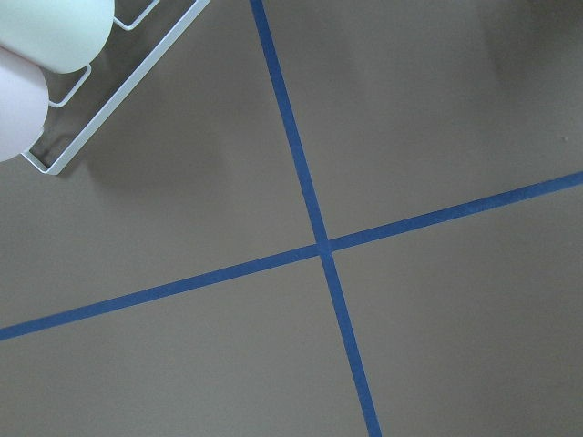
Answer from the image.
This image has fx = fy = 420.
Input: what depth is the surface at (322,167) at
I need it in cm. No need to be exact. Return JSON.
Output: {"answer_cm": 35}
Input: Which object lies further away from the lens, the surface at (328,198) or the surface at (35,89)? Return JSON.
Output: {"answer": "surface at (328,198)"}
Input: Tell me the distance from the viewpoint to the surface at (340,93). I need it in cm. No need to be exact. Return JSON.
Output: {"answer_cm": 35}
